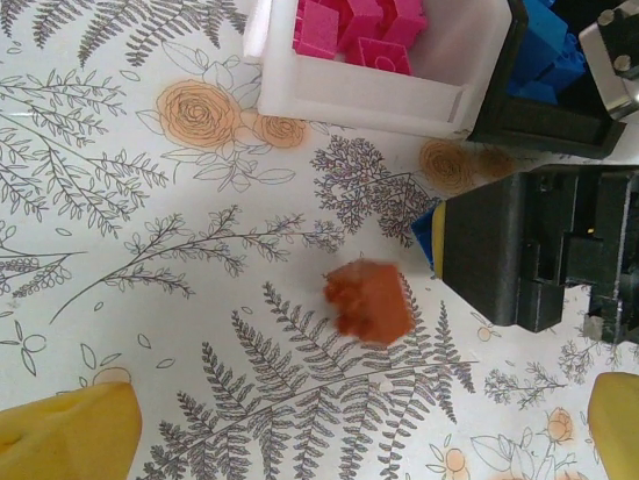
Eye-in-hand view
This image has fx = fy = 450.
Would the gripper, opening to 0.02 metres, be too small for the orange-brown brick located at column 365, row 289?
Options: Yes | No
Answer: Yes
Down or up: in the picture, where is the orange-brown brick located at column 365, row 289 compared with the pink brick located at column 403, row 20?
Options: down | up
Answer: down
